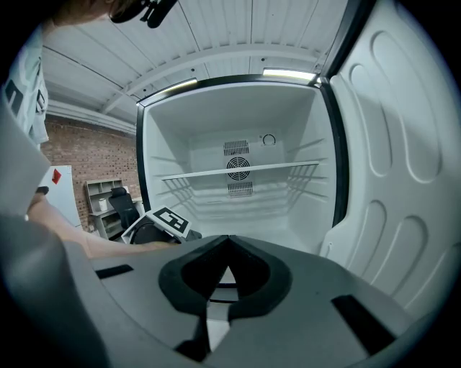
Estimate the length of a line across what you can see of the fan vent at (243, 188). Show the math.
Real size ≈ 8.6 cm
Edge pixels: (228, 190), (252, 188)
Apparent size = √((252 - 228)² + (190 - 188)²) = 24 px
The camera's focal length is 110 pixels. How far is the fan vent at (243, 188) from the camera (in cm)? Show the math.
Depth = focal length × real size / apparent size = 110 × 8.6 / 24 = 39.4 cm
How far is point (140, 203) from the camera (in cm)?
186.9
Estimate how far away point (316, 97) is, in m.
0.152
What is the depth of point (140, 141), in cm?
17.8
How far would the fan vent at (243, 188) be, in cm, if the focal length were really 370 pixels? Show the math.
Depth = focal length × real size / apparent size = 370 × 8.6 / 24 = 132.6 cm
